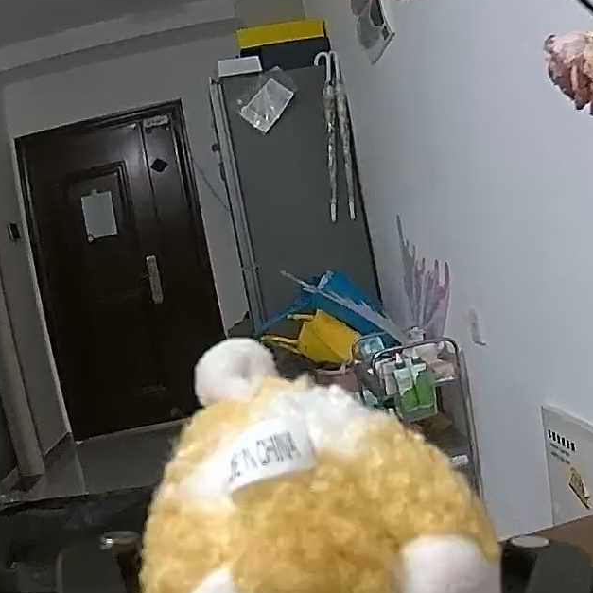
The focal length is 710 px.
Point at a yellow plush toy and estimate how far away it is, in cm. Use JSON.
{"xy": [321, 554], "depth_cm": 7.9}
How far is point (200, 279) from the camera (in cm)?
466.8
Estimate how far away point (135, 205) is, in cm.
455.1
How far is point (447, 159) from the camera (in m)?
1.760
